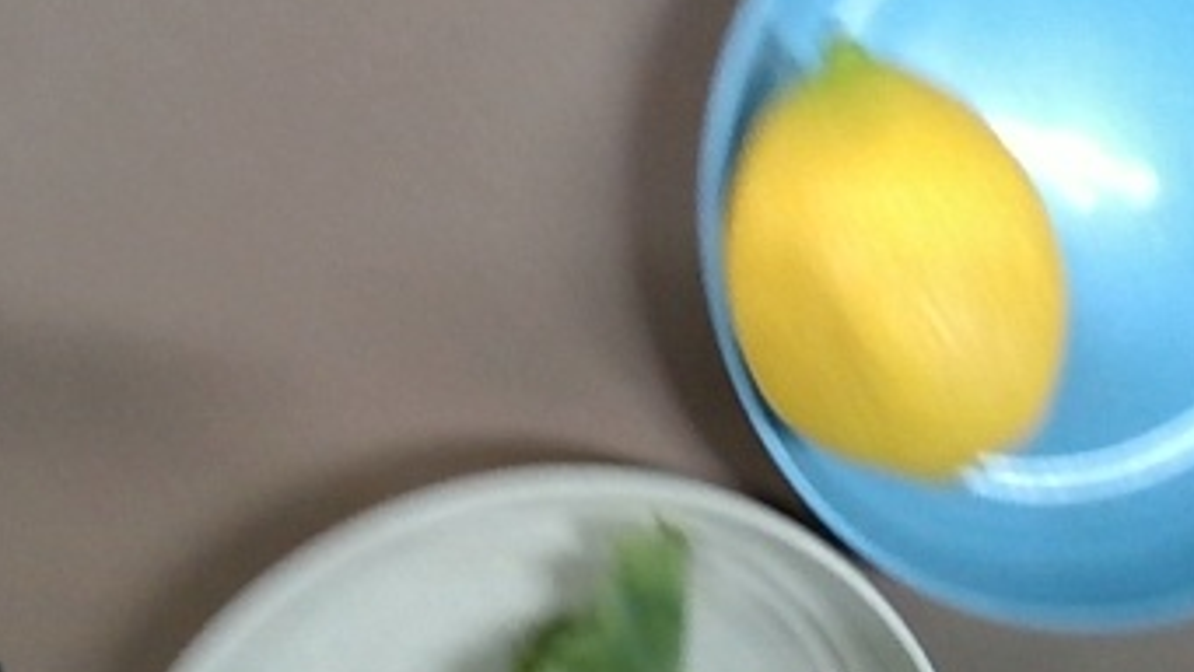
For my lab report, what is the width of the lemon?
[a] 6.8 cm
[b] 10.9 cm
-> a
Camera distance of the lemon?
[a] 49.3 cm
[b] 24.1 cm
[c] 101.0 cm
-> b
